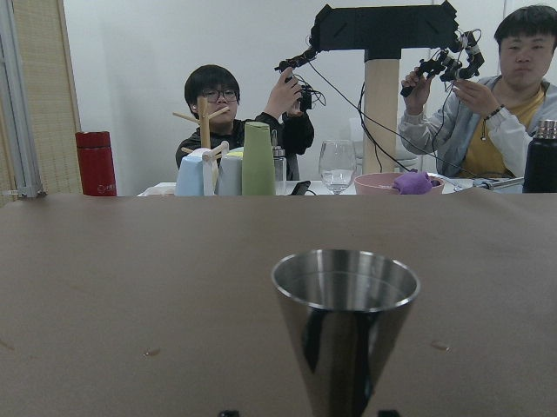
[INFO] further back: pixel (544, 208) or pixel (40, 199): Pixel (40, 199).
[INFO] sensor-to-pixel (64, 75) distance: 173.3 centimetres.
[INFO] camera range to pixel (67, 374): 26.7 centimetres.
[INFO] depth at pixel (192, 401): 24.1 centimetres.
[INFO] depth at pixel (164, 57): 251.2 centimetres.
